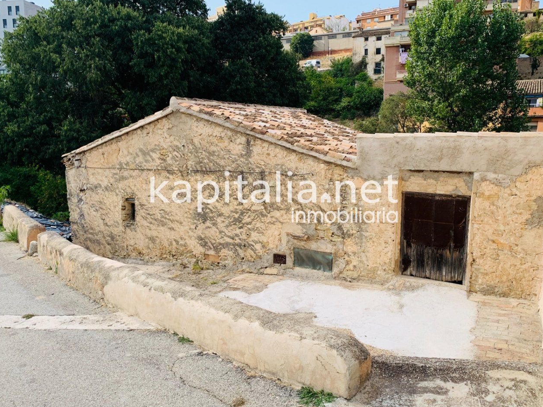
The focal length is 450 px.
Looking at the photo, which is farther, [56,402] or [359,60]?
[359,60]

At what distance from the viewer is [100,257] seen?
624cm

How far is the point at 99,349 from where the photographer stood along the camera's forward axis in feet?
14.2

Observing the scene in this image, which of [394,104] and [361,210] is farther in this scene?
[394,104]

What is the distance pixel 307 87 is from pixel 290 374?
1991cm

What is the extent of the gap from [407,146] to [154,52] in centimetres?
1222

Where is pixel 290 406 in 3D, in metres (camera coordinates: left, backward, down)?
(-0.13, -3.25, 1.46)

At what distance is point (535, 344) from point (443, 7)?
18.3 meters

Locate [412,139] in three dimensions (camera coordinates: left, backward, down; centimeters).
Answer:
(-220, -705, -101)

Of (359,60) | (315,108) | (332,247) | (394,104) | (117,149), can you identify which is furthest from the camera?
(359,60)

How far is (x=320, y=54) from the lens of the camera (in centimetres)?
5873

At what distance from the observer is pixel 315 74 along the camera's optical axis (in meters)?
46.1

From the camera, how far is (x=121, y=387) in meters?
3.62

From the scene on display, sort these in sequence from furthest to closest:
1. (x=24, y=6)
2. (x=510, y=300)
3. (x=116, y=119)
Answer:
(x=24, y=6)
(x=116, y=119)
(x=510, y=300)

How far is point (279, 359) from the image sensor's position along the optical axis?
11.7ft

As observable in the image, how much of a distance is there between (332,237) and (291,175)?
4.30 ft

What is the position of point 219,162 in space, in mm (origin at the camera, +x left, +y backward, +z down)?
(996, -8748, -799)

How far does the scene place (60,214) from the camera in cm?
1742

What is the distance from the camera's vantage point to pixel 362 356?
3.44m

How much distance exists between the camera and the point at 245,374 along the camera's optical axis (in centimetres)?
372

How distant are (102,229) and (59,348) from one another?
6.61 metres

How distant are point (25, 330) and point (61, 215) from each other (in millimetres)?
13653

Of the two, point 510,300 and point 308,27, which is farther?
point 308,27
